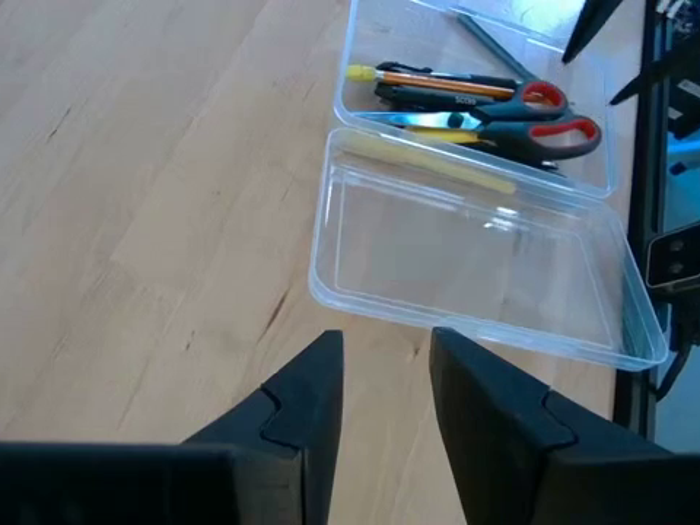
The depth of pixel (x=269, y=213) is 29.6 cm.
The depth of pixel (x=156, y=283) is 26.0 cm.
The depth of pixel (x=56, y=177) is 26.5 cm.
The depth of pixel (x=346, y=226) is 30.9 cm.
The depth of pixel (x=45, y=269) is 24.6 cm.
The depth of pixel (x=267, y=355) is 26.5 cm.
